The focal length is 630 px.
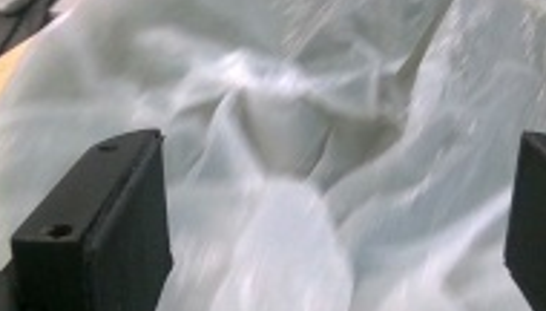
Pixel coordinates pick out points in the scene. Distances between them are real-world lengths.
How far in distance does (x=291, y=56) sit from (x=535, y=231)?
161 millimetres

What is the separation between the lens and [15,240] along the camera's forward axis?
3.02 inches

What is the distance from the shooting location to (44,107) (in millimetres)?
206

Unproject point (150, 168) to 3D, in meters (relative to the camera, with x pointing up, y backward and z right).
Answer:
(-0.002, -0.102, -0.019)

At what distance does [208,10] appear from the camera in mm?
249

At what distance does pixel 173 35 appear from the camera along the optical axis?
0.244 metres

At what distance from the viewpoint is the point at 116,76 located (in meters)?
0.231

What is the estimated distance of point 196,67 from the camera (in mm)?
242

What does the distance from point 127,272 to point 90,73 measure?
14.8 cm

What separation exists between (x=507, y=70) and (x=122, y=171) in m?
0.171

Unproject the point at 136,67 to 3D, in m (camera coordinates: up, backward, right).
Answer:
(0.032, -0.235, -0.050)

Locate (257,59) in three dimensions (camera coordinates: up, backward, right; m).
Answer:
(0.037, -0.248, -0.006)

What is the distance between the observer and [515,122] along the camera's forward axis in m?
0.215

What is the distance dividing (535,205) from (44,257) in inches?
2.95

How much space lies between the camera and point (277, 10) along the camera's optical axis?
0.253 meters

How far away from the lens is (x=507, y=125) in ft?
0.708

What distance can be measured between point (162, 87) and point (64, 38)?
3.7 cm
